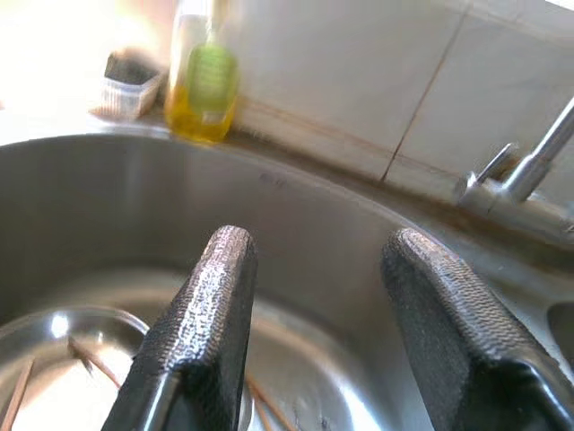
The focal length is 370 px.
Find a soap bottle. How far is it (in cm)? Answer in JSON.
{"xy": [204, 74], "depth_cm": 33.8}
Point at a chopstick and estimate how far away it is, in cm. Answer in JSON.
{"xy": [24, 374], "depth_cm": 32.8}
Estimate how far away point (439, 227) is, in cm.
39.1
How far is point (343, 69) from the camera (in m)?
0.386
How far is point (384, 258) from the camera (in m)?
0.111
